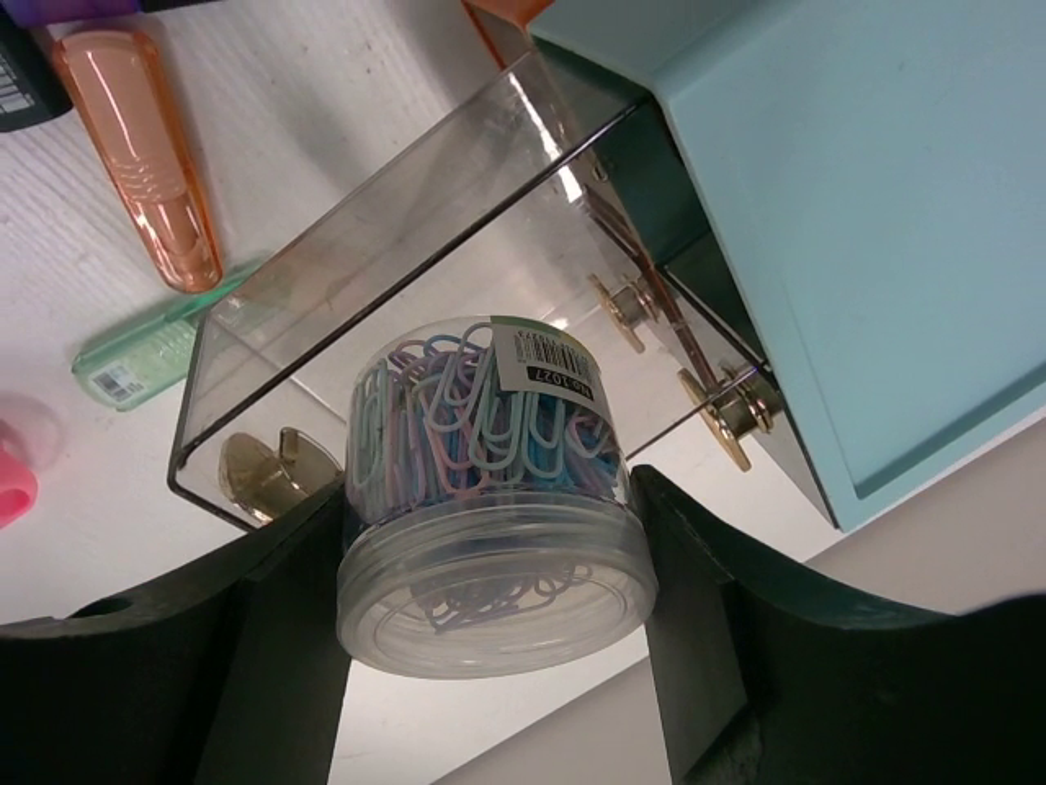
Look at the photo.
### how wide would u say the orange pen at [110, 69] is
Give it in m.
0.025

